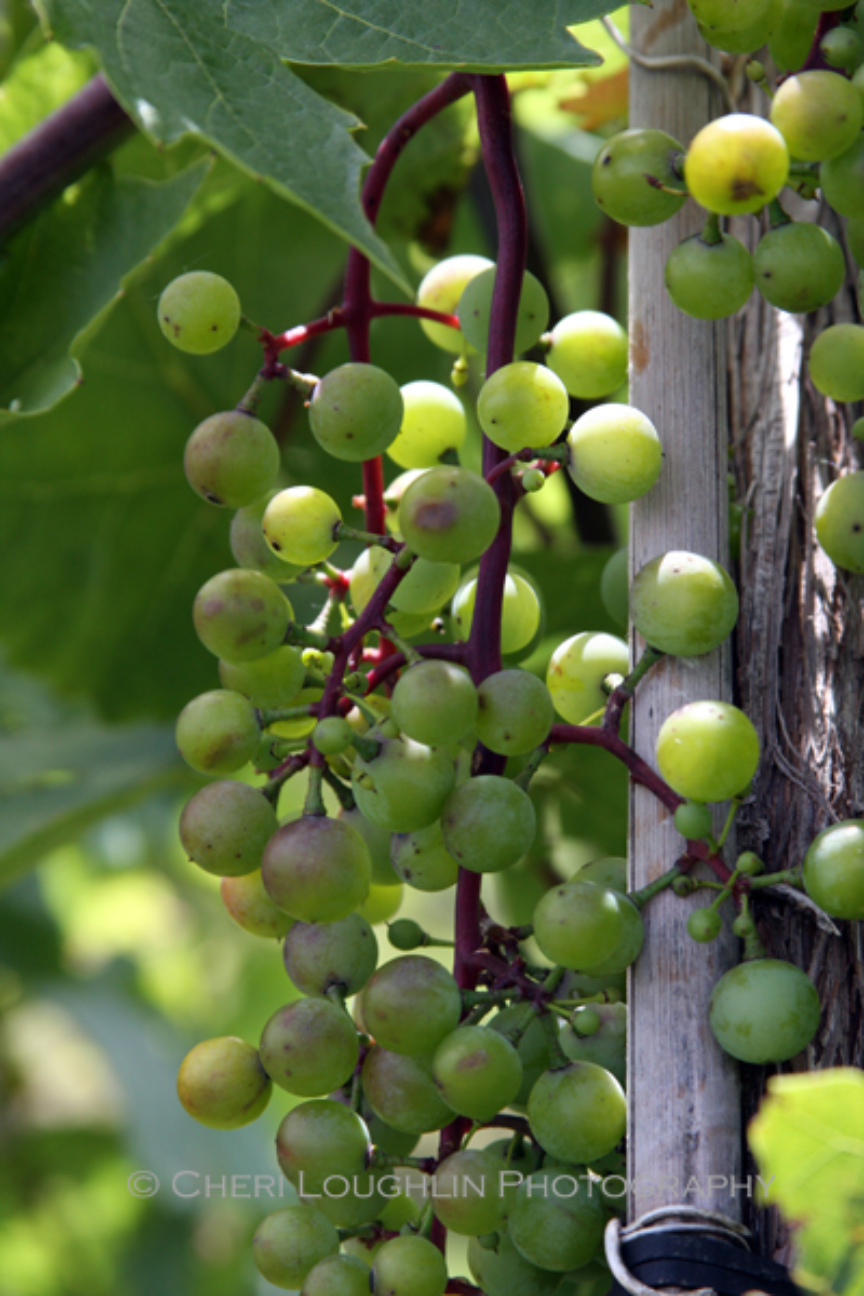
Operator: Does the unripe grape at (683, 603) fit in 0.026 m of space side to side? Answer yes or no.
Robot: yes
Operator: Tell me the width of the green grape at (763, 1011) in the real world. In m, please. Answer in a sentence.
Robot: Measured across, the green grape at (763, 1011) comes to 0.014 m.
